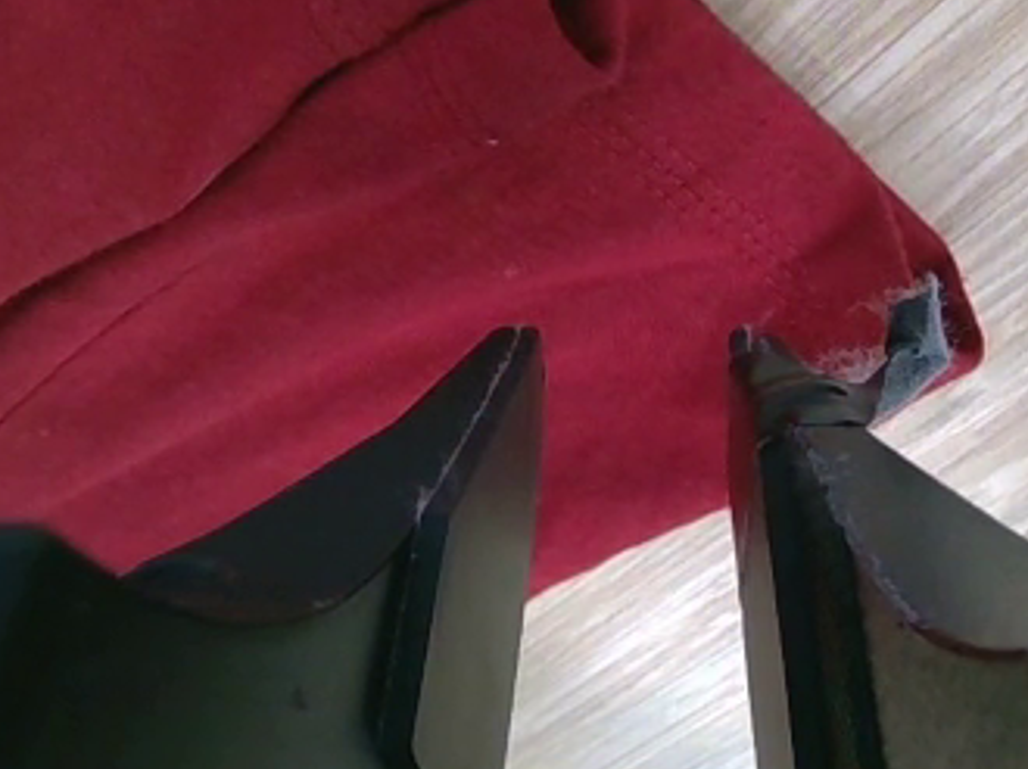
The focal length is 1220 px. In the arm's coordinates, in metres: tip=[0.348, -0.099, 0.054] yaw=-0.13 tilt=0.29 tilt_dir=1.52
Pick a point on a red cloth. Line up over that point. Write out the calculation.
Red cloth: pixel (154, 57)
Where the gripper would land: (639, 204)
Error right in the image ≈ -0.065 m
Error up in the image ≈ 0.025 m
Image right, in the arm's axes = (cos(yaw), sin(yaw)) = (cos(-0.13), sin(-0.13)) = (0.992, -0.130)
Image up, in the arm's axes = (-sin(yaw), cos(yaw)) = (0.130, 0.992)
Move = error right * image right + error up * image up = -0.065 * (0.992, -0.130) + 0.025 * (0.130, 0.992) = (-0.061, 0.033) m
Target = tip + move = (0.348, -0.099) + (-0.061, 0.033) = (0.287, -0.066) m
Distance to move = sqrt((-0.061)^2 + 0.033^2) = 0.069 m
Lined up to begin with (within 0.02 m)? 0.069 >= 0.02, so no
